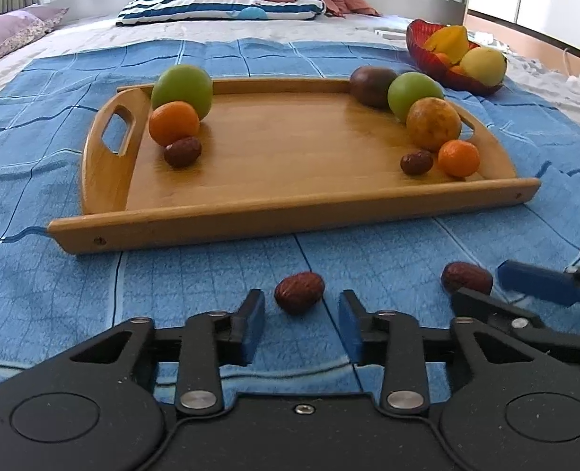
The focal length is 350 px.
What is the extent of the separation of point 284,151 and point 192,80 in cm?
10.7

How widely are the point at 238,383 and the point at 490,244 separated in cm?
19.4

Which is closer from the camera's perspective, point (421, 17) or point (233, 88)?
point (233, 88)

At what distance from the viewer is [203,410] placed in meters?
0.06

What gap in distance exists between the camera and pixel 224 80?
1.247 feet

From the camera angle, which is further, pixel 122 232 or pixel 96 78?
pixel 96 78

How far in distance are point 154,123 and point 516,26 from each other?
1639 millimetres

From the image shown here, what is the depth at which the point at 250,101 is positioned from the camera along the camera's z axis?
14.67 inches

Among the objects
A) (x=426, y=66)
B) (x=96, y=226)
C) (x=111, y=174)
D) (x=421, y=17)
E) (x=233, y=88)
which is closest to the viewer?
(x=96, y=226)

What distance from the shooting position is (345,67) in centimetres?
53.5

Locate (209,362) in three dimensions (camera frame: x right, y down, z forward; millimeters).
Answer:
(-18, 29, 76)

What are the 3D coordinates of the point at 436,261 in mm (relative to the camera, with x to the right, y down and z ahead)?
(93, 18, 212)

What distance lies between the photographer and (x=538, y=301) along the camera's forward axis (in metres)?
0.18

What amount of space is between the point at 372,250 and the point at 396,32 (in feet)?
3.39

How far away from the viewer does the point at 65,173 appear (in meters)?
0.24

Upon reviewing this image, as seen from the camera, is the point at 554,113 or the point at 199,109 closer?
the point at 199,109

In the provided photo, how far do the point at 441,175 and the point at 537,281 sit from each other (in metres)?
0.14

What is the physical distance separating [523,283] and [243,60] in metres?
0.51

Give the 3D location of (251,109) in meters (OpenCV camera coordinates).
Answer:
(-0.041, -0.133, 0.355)

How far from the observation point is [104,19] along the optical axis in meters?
1.11

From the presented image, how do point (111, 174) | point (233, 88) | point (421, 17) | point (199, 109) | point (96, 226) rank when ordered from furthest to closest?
point (421, 17), point (233, 88), point (199, 109), point (111, 174), point (96, 226)

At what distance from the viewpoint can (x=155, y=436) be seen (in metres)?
0.05

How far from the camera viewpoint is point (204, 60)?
510 millimetres
